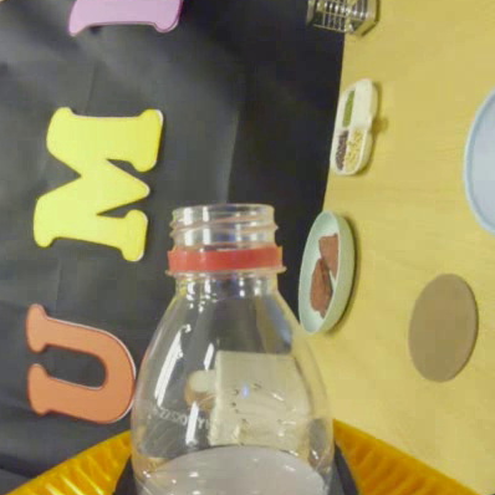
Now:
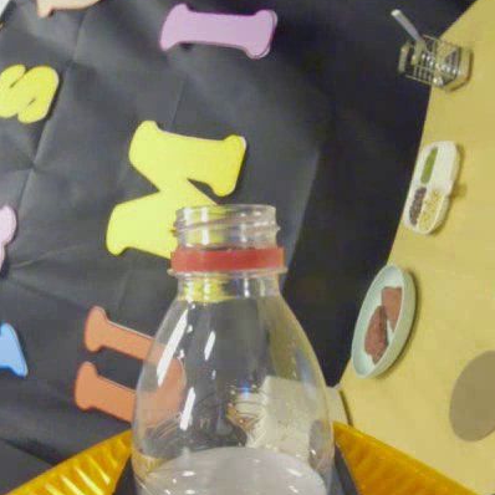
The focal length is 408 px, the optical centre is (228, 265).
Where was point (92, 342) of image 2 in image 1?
[36, 342]
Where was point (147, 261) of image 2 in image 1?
[78, 250]
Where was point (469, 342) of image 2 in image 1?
[417, 272]
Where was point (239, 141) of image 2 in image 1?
[155, 114]
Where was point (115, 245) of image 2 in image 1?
[43, 237]
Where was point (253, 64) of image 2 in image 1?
[162, 37]
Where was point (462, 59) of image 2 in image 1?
[369, 2]
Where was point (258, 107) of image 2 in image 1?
[171, 79]
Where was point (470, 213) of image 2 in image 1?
[395, 143]
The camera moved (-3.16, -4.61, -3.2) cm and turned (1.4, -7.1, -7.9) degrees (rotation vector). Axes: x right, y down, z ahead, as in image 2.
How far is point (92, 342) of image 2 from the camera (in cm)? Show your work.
In image 1: (36, 342)
Lens distortion: too large to triangulate
Depth ≈ 96.4 cm
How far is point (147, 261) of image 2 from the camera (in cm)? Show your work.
In image 1: (78, 250)
Lens distortion: too large to triangulate
Depth ≈ 91.1 cm
